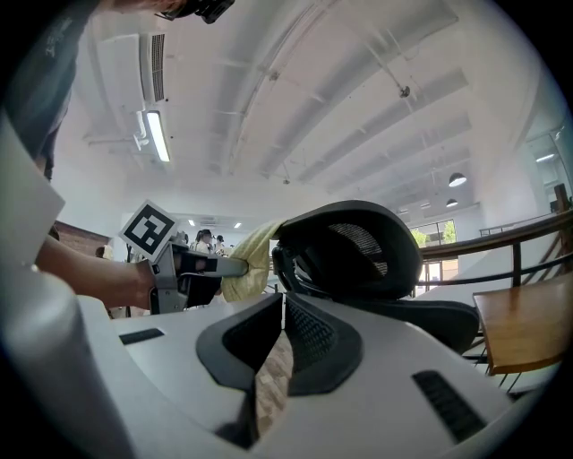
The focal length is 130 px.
Taking 2.7m as the threshold, is the surface at column 269, row 174 beyond it from the camera? Answer yes or no. -> Yes
Is the surface at column 303, row 121 nearer to the point the photo was taken from than the garment at column 251, row 262? Answer yes or no. -> No
How far away from the viewer does the surface at column 393, row 248 sit? -> Around 0.16m
